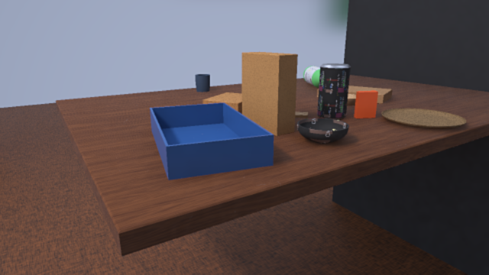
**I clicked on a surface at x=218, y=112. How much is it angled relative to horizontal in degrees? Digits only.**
90

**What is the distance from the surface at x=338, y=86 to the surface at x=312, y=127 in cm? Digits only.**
15

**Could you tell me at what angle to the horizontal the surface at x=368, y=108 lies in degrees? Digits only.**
90

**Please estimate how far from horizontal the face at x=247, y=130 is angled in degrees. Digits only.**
90

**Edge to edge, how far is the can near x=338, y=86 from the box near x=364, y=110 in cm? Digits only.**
2

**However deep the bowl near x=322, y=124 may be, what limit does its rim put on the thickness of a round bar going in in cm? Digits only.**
9

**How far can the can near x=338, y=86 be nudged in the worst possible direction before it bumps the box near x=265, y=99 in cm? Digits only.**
12

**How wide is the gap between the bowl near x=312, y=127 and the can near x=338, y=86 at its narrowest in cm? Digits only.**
11

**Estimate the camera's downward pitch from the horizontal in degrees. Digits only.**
17

